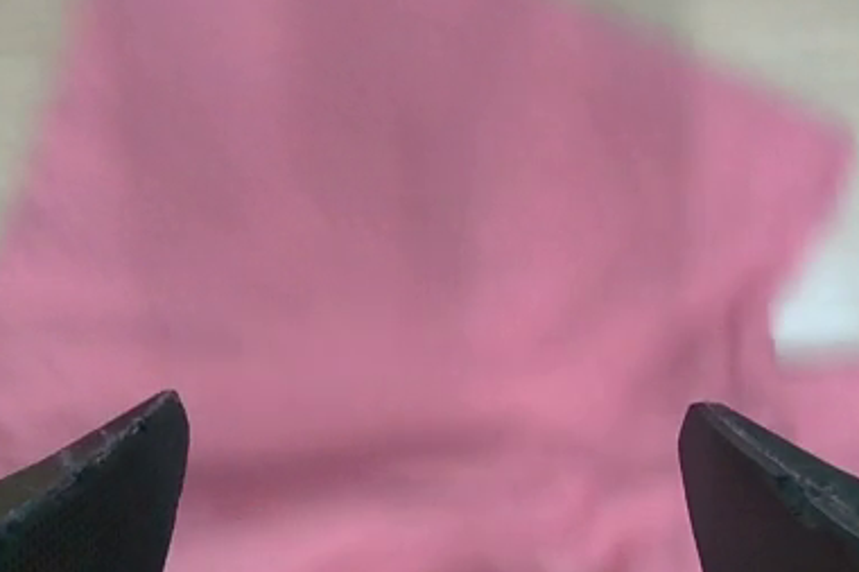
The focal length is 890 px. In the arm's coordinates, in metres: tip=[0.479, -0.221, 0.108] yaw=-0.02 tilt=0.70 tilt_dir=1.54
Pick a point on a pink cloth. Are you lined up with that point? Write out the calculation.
Pink cloth: pixel (437, 234)
Spot straight below the gripper: (443, 316)
Gap right in the image ≈ -0.001 m
Gap up in the image ≈ 0.022 m
Image right, in the arm's axes = (cos(yaw), sin(yaw)) = (cos(-0.02), sin(-0.02)) = (1.000, -0.020)
Image up, in the arm's axes = (-sin(yaw), cos(yaw)) = (0.020, 1.000)
Move = gap right · image right + gap up · image up = -0.001 · (1.000, -0.020) + 0.022 · (0.020, 1.000) = (-0.001, 0.022) m
New position = tip + move = (0.479, -0.221) + (-0.001, 0.022) = (0.478, -0.199) m
Distance to move = √((-0.001)² + 0.022²) = 0.022 m
Lined up (within 0.02 m)? 0.022 ≥ 0.02, so no
